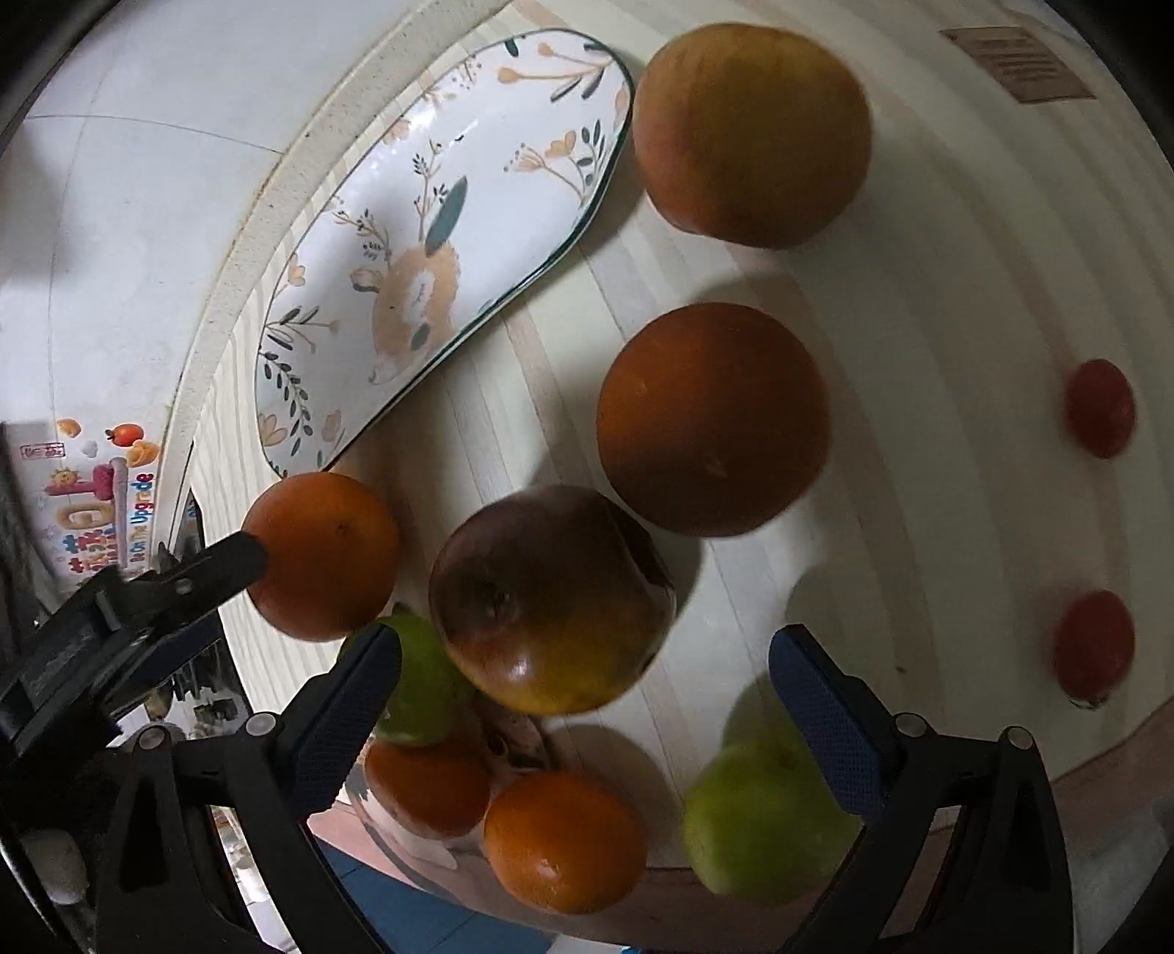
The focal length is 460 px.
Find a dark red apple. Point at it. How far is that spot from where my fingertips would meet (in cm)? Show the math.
Where the fingertips would meet: at (588, 624), depth: about 12.9 cm
Dark red apple: at (551, 599), depth: about 10.0 cm
Ahead = object depth - fingertip depth = 10.0 - 12.9 = -2.9 cm
Right of the fingertips: about -0.9 cm
Down from the fingertips: about -1.4 cm
Total distance = sqrt(ahead^2 + right^2 + down^2) = sqrt((-2.9)^2 + (-0.9)^2 + (-1.4)^2) = 3.3 cm
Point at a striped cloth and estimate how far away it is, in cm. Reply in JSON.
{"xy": [918, 294], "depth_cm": 9.3}
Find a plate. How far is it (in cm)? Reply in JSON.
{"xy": [500, 133], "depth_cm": 14.9}
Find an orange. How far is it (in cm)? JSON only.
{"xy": [323, 555], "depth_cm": 15.2}
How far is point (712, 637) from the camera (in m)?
0.132
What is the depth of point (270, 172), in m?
0.217
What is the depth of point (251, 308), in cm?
31.1
